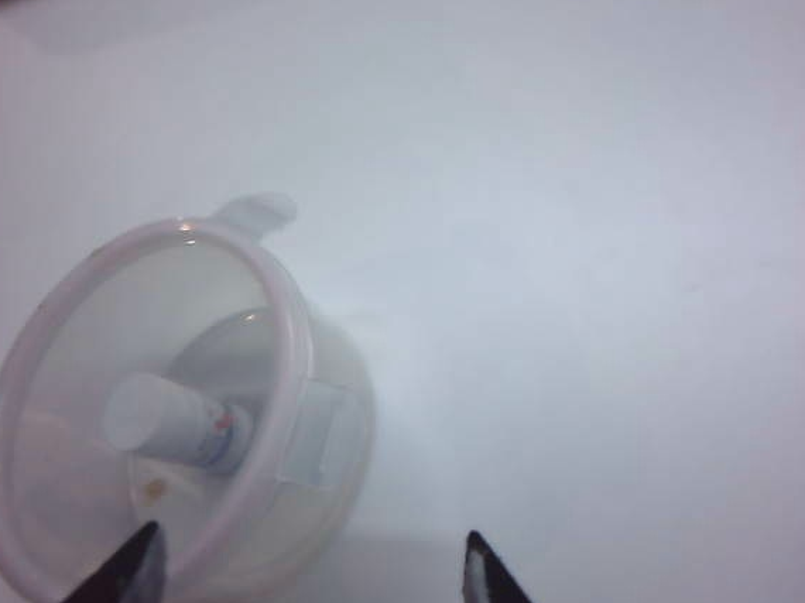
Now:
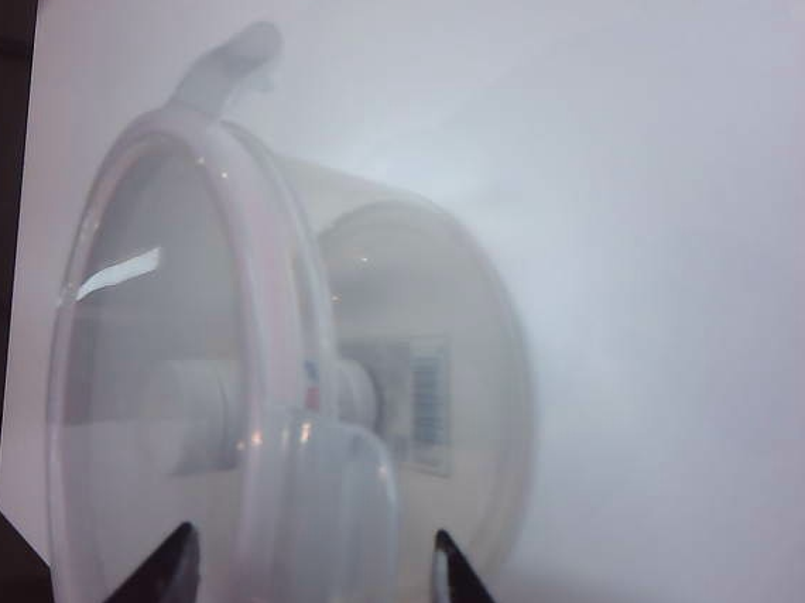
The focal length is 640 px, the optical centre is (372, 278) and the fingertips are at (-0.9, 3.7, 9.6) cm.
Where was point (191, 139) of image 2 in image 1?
[241, 246]
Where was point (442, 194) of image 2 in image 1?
[334, 308]
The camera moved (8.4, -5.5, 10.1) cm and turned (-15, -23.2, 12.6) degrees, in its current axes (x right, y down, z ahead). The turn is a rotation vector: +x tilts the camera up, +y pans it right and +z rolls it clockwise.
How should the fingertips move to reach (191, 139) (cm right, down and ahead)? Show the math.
Same point in image 1: (241, 246)
Lens distortion: small
Without the rotation = (241, 246) rotated by (15, 23.2, -12.6) degrees = (480, 73)
Disparity in x = 480 − 191 = 289 px
Pixels from centre = 480 − 372 = 108 px
Depth = (focal length × move right − pixels from centre × move ahead) / disparity = (640 × 8.4 − 108 × 10.1) / 289 = (5376 − 1090.8) / 289 = 4285.2 / 289 = 14.8 cm
Right of the camera = (x − centre x) × depth / focal length = (191 − 372) × 14.8 / 640 = -4.2 cm
Down from the camera = (y − centre y) × depth / focal length = (139 − 278) × 14.8 / 640 = -3.2 cm
From the fingertips = (right, down, depth) − fingertips = (-4.2, -3.2, 14.8) − (-0.9, 3.7, 9.6) = (-3.3, -6.9, 5.2) cm
Between the fingers? no
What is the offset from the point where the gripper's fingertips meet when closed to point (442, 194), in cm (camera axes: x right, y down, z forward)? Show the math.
Same point in image 1: (334, 308)
Lens distortion: small
Without the rotation = (334, 308) rotated by (15, 23.2, -12.6) degrees = (592, 111)
Disparity in x = 592 − 442 = 150 px
Pixels from centre = 592 − 372 = 220 px
Depth = (focal length × move right − pixels from centre × move ahead) / disparity = (640 × 8.4 − 220 × 10.1) / 150 = (5376 − 2222) / 150 = 3154 / 150 = 21.0 cm
Right of the camera = (x − centre x) × depth / focal length = (442 − 372) × 21.0 / 640 = 2.3 cm
Down from the camera = (y − centre y) × depth / focal length = (194 − 278) × 21.0 / 640 = -2.8 cm
From the fingertips = (right, down, depth) − fingertips = (2.3, -2.8, 21.0) − (-0.9, 3.7, 9.6) = (3.2, -6.5, 11.4) cm
Between the fingers? no
